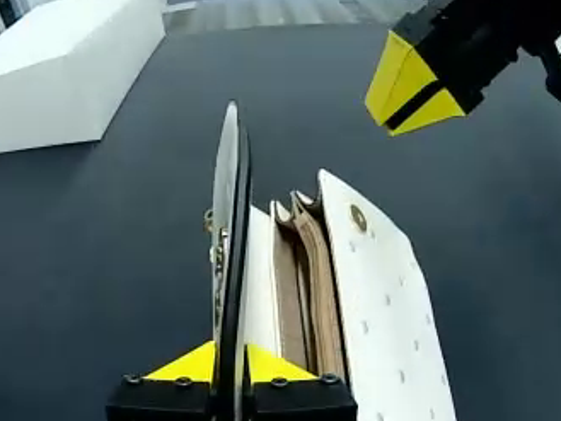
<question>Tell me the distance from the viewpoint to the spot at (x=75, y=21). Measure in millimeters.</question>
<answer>456 millimeters</answer>
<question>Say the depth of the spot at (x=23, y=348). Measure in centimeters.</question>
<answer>26.8 centimeters</answer>
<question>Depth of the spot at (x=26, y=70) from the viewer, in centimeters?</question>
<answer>37.1 centimeters</answer>
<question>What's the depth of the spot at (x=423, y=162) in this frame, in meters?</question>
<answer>0.417 meters</answer>
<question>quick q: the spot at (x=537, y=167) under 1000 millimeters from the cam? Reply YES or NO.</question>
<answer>YES</answer>
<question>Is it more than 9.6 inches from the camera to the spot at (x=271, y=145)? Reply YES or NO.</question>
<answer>YES</answer>
